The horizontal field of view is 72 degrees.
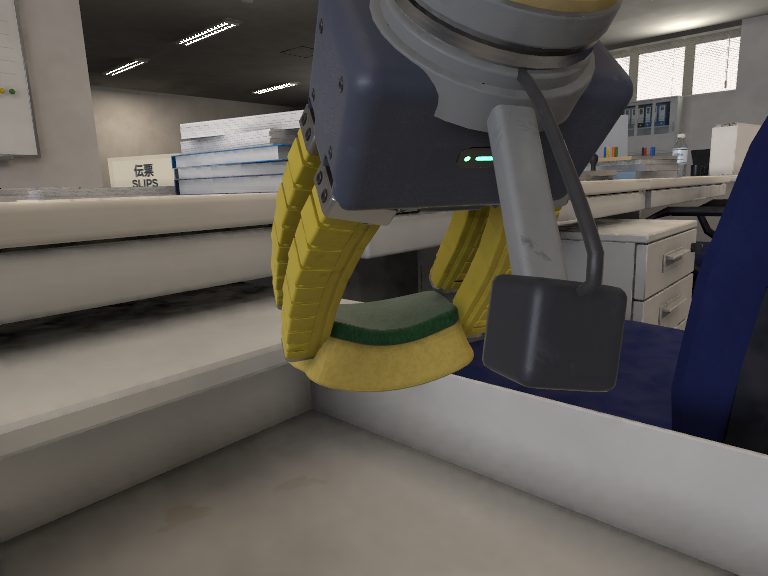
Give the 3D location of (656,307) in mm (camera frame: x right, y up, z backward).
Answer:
(546, -39, -1052)

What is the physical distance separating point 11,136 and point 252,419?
338.7cm

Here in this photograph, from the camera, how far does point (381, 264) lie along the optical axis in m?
1.450

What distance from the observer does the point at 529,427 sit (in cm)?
36.4

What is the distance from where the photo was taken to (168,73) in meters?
8.475

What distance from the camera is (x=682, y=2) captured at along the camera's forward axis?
5.840 metres

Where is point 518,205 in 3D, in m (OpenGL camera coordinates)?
(0.033, 0.020, -0.128)

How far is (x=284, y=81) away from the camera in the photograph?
9406 millimetres

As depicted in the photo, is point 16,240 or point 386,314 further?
point 16,240

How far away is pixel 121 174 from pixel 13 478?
1054 millimetres

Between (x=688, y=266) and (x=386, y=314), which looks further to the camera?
(x=688, y=266)

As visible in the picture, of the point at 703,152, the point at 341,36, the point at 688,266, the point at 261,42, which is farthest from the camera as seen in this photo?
the point at 261,42

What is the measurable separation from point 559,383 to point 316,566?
0.256 m

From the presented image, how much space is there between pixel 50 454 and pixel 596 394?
51.9 cm

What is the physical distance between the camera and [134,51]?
710.3 cm

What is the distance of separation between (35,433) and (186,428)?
181 mm

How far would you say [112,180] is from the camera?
125.5 centimetres

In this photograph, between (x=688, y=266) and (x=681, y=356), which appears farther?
(x=688, y=266)

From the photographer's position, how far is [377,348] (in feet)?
0.841

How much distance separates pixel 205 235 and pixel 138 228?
6.0 cm

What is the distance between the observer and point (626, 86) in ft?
0.515

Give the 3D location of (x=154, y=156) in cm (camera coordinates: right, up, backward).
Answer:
(-52.2, 29.9, -119.4)

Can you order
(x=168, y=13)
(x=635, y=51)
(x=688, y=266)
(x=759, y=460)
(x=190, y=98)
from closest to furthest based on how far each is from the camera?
(x=759, y=460) → (x=688, y=266) → (x=168, y=13) → (x=635, y=51) → (x=190, y=98)
